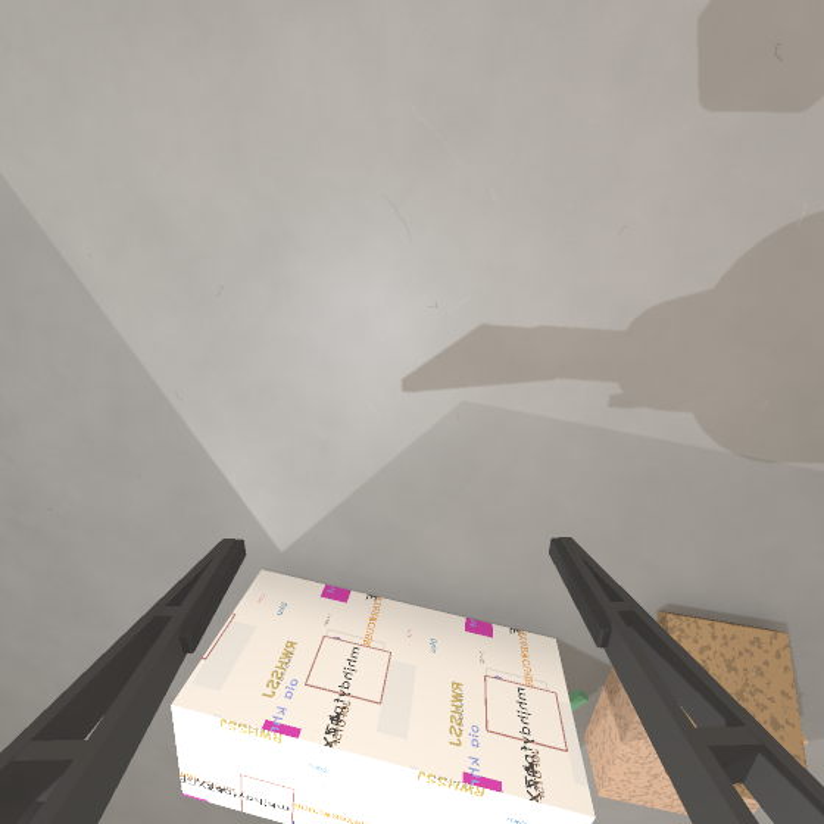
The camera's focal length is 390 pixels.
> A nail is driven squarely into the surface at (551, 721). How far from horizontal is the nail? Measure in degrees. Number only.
0
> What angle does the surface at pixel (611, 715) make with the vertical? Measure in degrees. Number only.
0
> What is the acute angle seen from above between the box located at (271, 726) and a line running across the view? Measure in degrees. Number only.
9
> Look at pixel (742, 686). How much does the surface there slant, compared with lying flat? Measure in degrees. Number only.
41
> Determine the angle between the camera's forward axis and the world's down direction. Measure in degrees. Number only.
23
